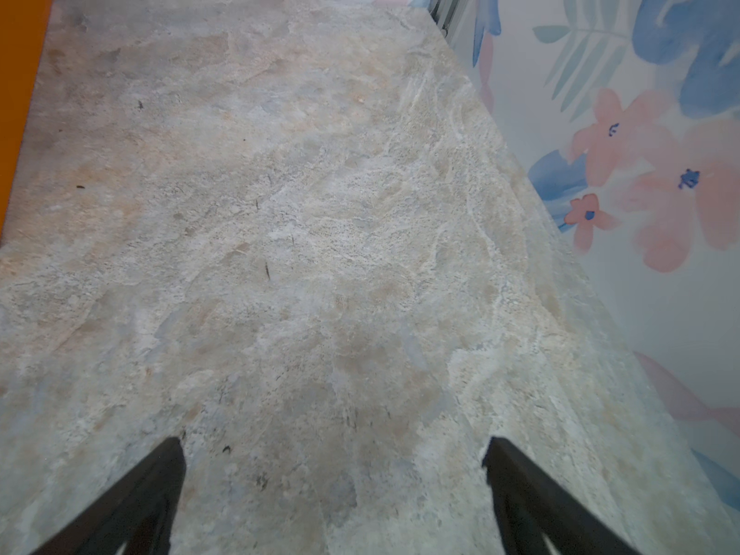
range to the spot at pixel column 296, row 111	255 millimeters
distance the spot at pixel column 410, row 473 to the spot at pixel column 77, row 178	256 millimeters
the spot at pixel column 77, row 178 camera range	181 millimeters
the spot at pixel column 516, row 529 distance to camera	87 millimeters
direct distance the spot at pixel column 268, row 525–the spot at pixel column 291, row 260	129 millimeters
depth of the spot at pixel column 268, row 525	136 millimeters
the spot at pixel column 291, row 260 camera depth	196 millimeters
